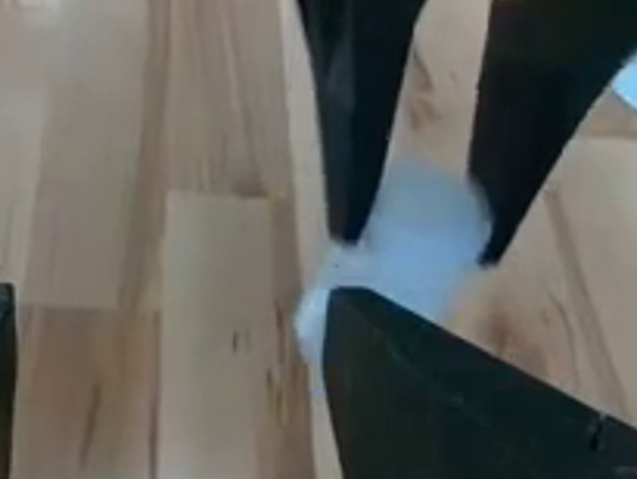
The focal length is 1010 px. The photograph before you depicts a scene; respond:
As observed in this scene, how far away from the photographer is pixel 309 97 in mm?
382

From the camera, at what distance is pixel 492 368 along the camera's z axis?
90mm

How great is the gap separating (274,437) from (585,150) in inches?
6.73

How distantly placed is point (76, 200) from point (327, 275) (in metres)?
0.098

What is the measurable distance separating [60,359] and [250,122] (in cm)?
11.9

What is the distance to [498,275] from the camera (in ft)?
1.150

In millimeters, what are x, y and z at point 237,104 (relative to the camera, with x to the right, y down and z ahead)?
(-30, -50, 372)

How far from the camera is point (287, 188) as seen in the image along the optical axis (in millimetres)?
353

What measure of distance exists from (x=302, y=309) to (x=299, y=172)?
60 millimetres

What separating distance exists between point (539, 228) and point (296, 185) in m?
0.083

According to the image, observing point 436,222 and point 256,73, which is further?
point 256,73

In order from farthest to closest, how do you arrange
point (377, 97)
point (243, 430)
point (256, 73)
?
point (256, 73) > point (243, 430) > point (377, 97)

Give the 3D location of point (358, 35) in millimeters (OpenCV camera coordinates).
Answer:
(8, -45, 226)

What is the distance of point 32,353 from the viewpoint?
0.293m

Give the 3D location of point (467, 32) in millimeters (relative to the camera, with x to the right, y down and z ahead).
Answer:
(58, -84, 424)

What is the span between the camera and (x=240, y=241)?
0.336 meters

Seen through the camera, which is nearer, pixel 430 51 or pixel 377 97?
pixel 377 97

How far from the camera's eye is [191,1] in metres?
0.403

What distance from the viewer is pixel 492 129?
0.891 feet

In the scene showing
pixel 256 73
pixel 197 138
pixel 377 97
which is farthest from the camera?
pixel 256 73

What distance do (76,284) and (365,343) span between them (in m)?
0.228

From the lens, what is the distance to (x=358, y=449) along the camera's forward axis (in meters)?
0.100

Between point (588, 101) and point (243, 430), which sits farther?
point (243, 430)
